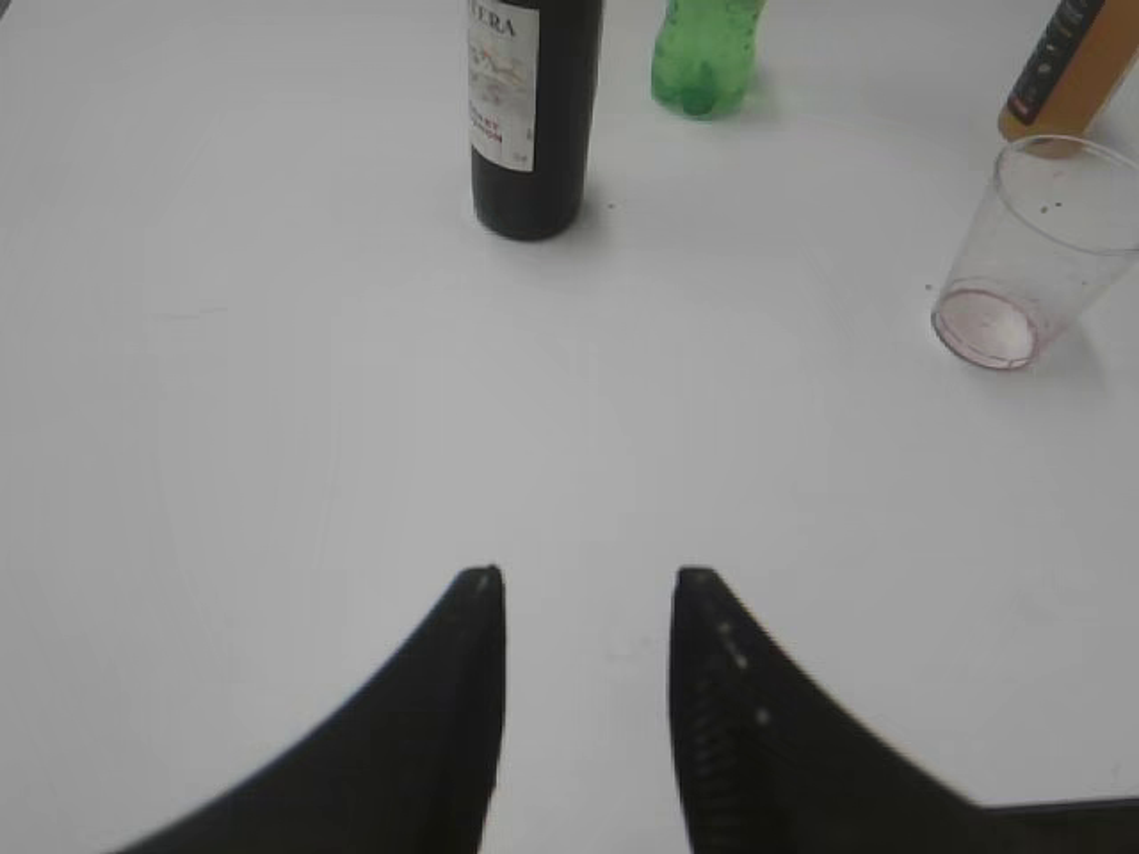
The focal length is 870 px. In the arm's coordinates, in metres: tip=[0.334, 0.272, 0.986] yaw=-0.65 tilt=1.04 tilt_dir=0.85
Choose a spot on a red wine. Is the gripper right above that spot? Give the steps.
Red wine: at (529, 111)
Where the gripper would land: below the picture
Error right in the picture: about -0.012 m
Error up in the picture: about 0.300 m
Picture right, in the arm's axes = (cos(yaw), sin(yaw)) = (cos(-0.65), sin(-0.65)) = (0.796, -0.605)
Picture up, in the arm's axes = (-sin(yaw), cos(yaw)) = (0.605, 0.796)
Move = error right * picture right + error up * picture up = -0.012 * (0.796, -0.605) + 0.300 * (0.605, 0.796) = (0.172, 0.246) m
New position = tip + move = (0.334, 0.272) + (0.172, 0.246) = (0.506, 0.518) m
Distance to move = sqrt(0.172^2 + 0.246^2) = 0.300 m
Lined up (within 0.02 m)? 0.300 >= 0.02, so no
